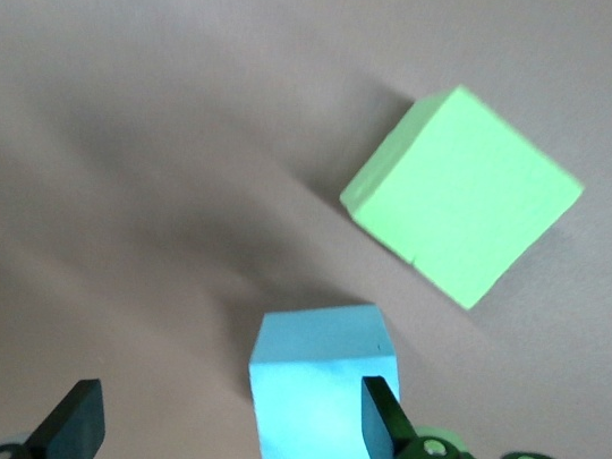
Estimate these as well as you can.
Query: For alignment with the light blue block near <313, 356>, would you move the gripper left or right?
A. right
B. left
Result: A. right
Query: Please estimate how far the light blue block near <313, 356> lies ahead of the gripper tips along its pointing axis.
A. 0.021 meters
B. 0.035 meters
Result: A. 0.021 meters
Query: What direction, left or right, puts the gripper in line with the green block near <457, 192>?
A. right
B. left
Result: A. right
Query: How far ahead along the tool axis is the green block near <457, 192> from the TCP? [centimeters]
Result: 0.6 centimeters.
